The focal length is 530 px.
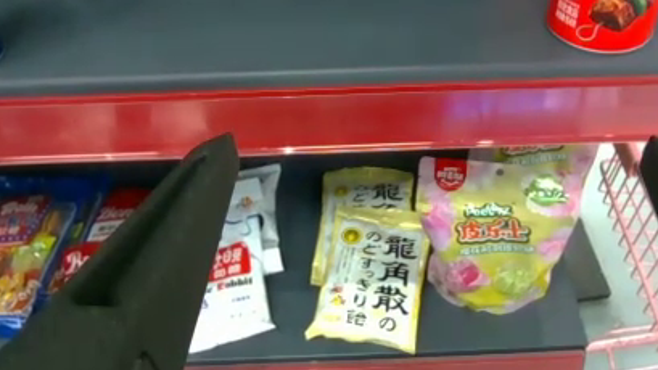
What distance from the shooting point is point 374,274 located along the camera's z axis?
682 millimetres

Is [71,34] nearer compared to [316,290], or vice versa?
[71,34]

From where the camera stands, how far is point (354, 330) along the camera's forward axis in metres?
0.645

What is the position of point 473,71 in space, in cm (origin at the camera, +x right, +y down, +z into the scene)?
(8.6, -6.7, 29.9)

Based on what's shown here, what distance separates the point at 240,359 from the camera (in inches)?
25.59

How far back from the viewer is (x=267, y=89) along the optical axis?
1.040 feet

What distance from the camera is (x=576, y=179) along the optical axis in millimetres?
521

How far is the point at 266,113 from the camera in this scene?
0.320 m

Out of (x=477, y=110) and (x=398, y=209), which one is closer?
(x=477, y=110)

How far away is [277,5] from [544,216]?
0.361m

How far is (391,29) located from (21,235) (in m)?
0.657

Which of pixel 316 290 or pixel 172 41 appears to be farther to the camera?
pixel 316 290

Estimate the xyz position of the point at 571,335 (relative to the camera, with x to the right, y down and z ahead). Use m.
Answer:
(0.302, 0.188, 0.618)

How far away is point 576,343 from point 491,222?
0.203 meters

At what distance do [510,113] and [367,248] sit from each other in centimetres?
42.2

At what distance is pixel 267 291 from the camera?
0.702 m

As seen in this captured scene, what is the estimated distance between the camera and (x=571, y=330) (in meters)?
0.623

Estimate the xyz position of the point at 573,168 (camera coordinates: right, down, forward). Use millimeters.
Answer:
(257, -18, 518)

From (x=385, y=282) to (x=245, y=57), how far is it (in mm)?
419

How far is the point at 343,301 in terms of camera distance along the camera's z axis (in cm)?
66.7

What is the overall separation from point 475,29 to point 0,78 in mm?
293
